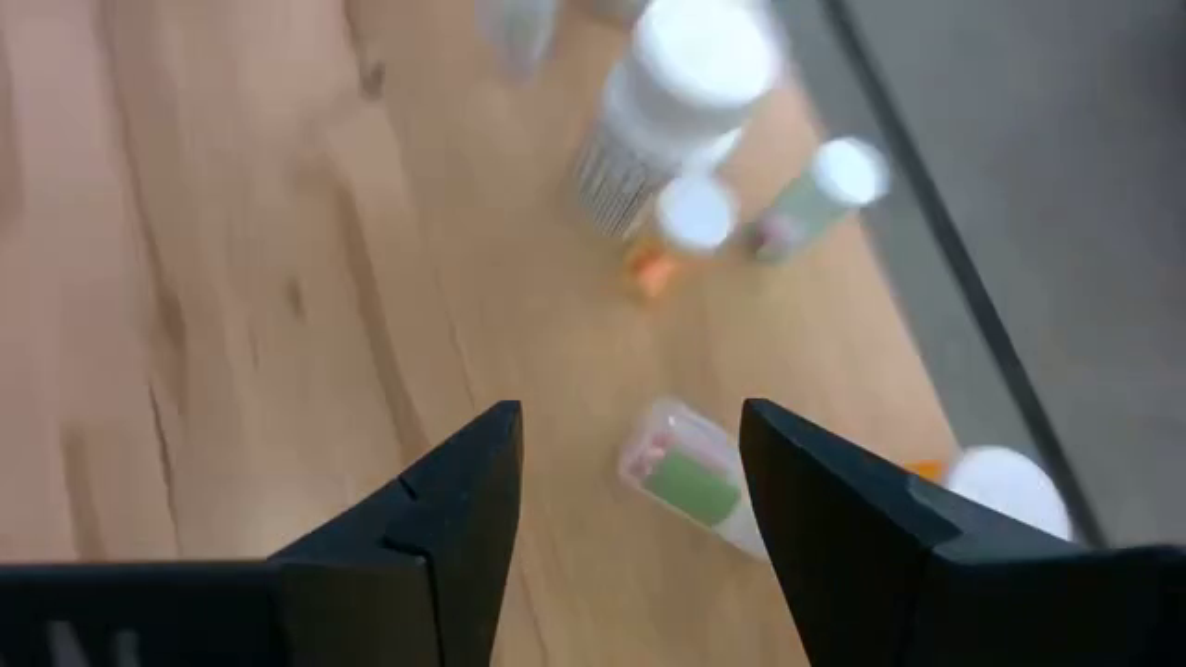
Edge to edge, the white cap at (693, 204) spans one inch.
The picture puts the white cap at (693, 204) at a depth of eight inches.
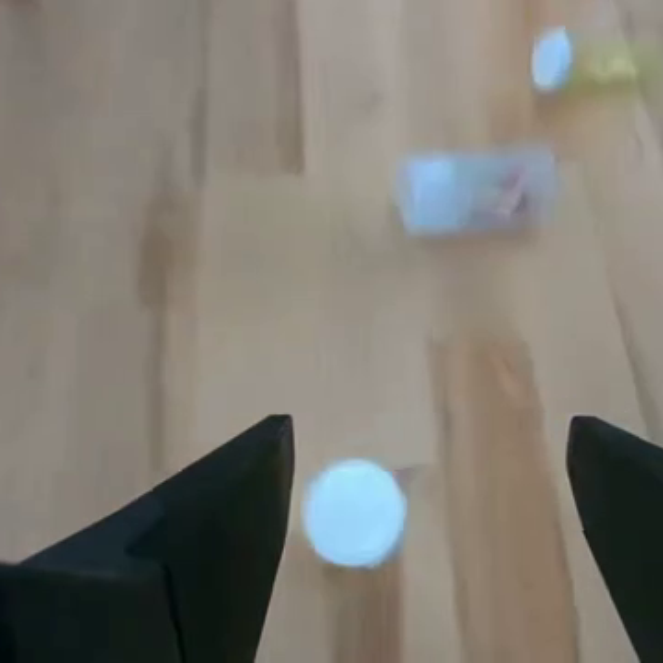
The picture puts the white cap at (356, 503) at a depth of six inches.
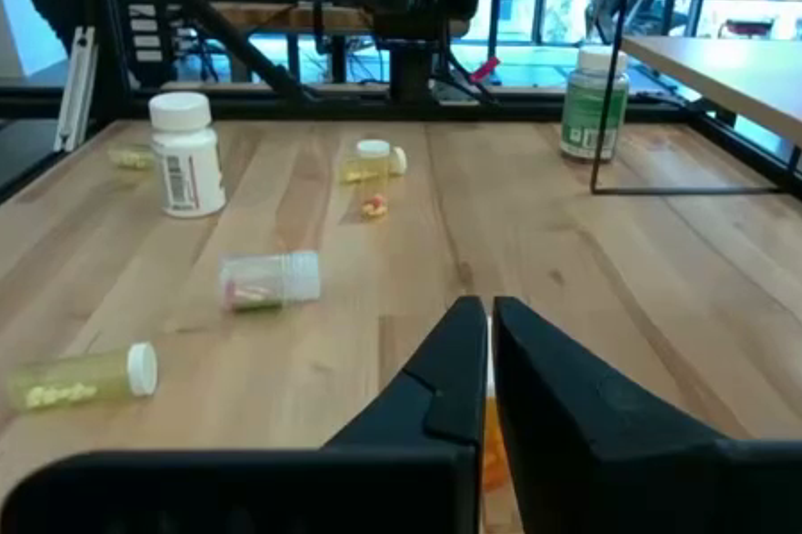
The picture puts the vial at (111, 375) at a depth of eleven inches.
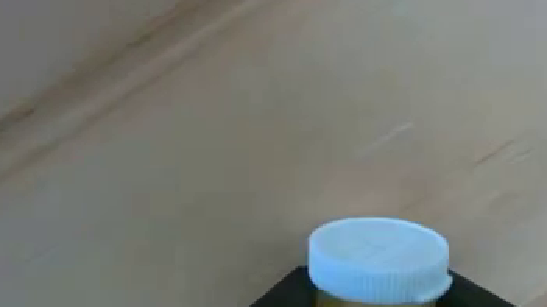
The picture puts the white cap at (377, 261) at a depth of four inches.
